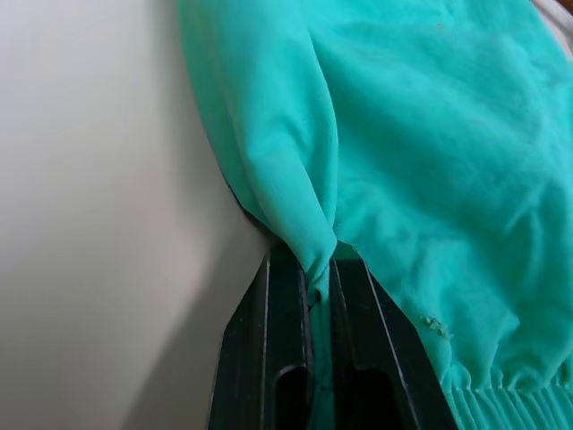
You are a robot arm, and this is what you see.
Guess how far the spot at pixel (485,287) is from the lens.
About 4.0 in
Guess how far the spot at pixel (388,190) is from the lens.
About 3.9 in
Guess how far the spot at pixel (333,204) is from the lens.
About 3.4 in
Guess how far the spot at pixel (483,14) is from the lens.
About 5.7 in
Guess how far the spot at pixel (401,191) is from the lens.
About 3.9 in
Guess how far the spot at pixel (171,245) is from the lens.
About 3.3 in
